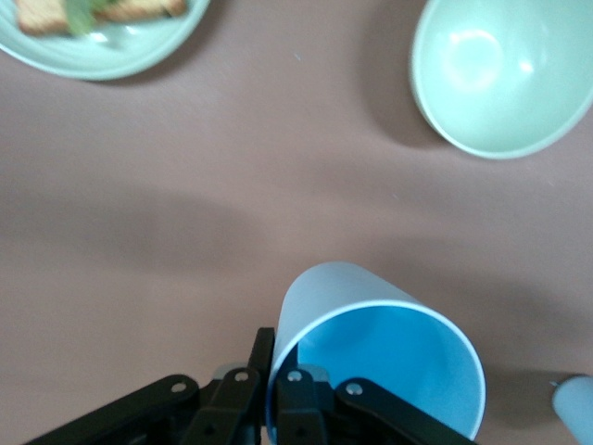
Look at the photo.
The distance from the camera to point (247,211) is 12.5 inches.
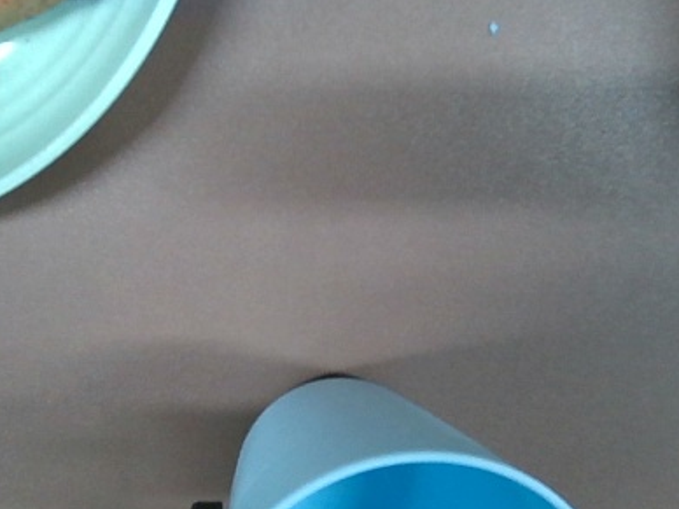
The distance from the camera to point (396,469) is 7.8 inches.
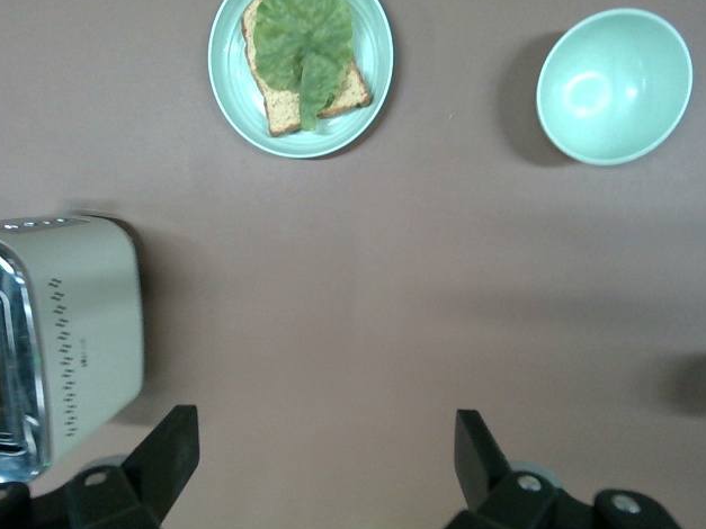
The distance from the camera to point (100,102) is 20.4 inches.
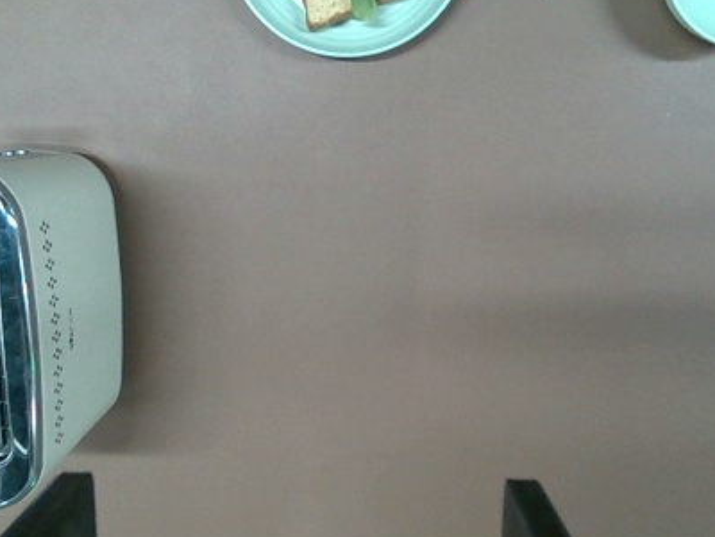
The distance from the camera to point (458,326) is 24.9 inches.
